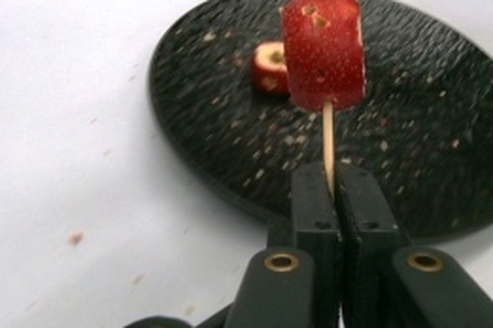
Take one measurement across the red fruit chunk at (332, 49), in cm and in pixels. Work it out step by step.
Physical span ≈ 1.7 cm
Edge pixels: (285, 54), (362, 47)
Apparent span = √((362 - 285)² + (54 - 47)²) = 77 px
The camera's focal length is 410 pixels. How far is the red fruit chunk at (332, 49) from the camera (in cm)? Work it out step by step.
Depth = focal length · physical span / apparent span = 410 · 1.7 / 77 = 9.1 cm
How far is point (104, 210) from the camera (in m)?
0.177
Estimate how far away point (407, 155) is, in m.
0.210
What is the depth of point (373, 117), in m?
0.228
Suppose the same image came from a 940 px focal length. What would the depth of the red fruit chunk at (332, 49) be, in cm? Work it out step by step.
Depth = focal length · physical span / apparent span = 940 · 1.7 / 77 = 20.8 cm
